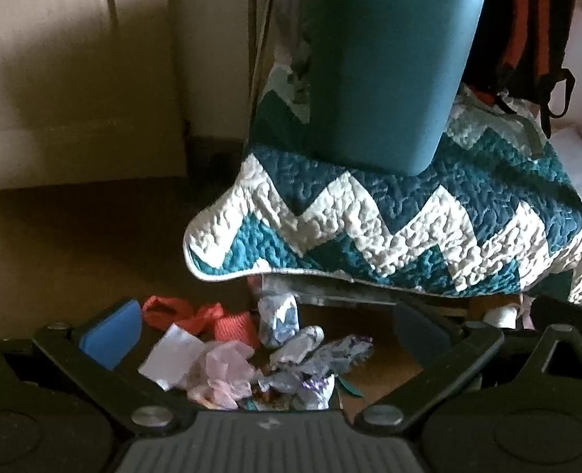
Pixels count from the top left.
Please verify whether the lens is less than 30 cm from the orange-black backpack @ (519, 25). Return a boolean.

false

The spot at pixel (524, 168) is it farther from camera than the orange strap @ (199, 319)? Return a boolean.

false

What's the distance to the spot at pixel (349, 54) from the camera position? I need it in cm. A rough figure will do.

44 cm

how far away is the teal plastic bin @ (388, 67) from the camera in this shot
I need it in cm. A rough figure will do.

44 cm

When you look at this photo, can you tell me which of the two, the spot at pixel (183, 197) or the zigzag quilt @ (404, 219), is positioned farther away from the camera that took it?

the spot at pixel (183, 197)

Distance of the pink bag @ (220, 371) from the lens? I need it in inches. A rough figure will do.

26 in

